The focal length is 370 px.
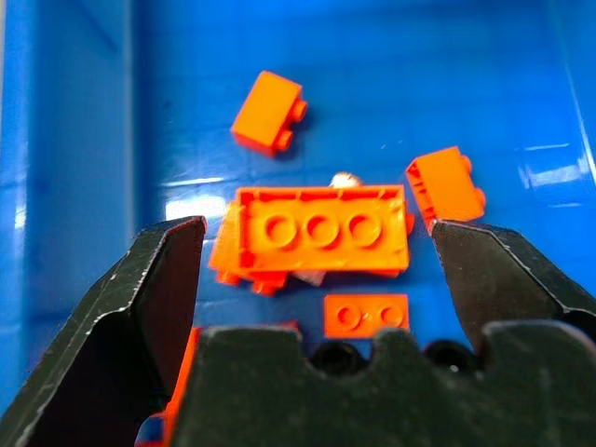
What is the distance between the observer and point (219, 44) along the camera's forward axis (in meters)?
0.18

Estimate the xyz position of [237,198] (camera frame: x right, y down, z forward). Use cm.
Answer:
(-2.0, -0.9, 13.2)

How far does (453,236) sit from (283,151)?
0.09 meters

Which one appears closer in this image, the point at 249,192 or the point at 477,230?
the point at 477,230

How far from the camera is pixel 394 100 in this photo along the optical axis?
171mm

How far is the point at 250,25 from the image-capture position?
7.12 inches

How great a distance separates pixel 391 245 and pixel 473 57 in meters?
0.11

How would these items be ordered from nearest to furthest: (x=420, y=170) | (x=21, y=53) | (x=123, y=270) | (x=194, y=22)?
(x=123, y=270) < (x=21, y=53) < (x=420, y=170) < (x=194, y=22)

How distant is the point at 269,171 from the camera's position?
0.525 ft

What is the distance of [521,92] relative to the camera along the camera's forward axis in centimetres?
17.4

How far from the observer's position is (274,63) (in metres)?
0.17

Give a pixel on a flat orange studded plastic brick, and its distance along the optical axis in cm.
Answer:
(321, 232), 13.2 cm

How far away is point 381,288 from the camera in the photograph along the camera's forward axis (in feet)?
0.49

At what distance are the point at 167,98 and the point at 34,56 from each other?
0.212 feet

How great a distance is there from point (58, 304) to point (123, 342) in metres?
0.06

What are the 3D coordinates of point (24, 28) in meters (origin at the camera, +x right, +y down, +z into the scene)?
(-0.080, -0.058, 0.108)

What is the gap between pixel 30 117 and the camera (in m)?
0.10
